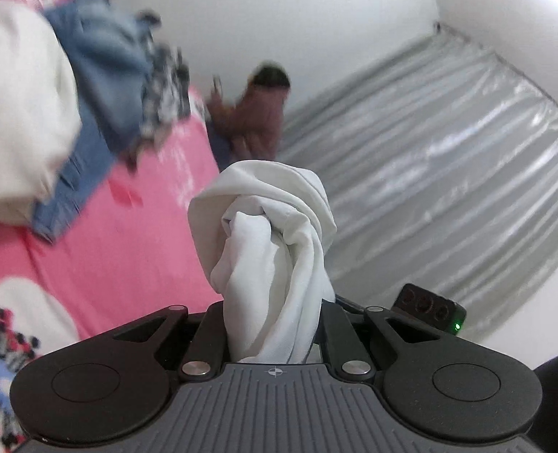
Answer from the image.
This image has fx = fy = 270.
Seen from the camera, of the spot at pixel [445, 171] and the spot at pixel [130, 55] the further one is the spot at pixel [445, 171].
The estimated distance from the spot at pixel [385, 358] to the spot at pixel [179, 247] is 41.5 cm.
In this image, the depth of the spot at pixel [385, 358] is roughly 6.7 cm.
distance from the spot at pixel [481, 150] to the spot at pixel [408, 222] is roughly 63.2 cm
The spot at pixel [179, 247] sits 43.3 cm from the camera.
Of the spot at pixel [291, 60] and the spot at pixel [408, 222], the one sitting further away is the spot at pixel [291, 60].
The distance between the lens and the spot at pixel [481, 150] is 111.1 cm.
